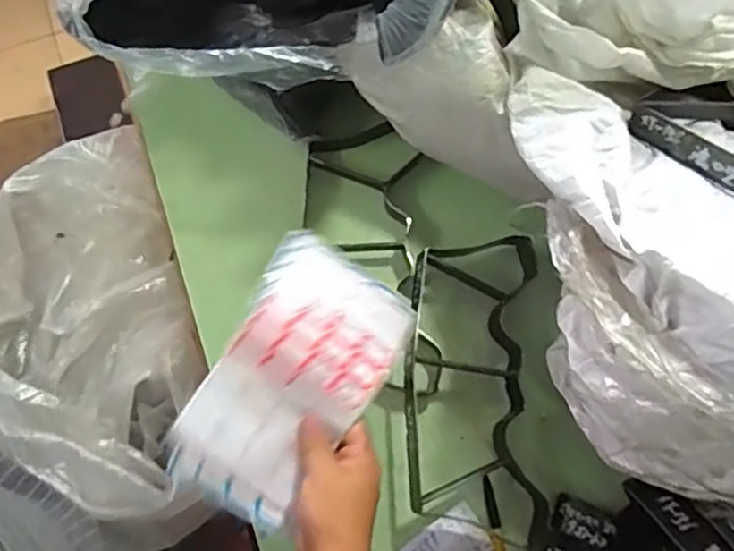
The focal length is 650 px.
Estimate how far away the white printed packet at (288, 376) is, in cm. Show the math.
Edge pixels: (358, 265), (217, 505)
Physical span ≈ 23.4 cm
Span in the image = sqrt((358 - 217)^2 + (505 - 265)^2) = 278 px
Depth = focal length * physical span / span in the image = 650 * 23.4 / 278 = 54.7 cm
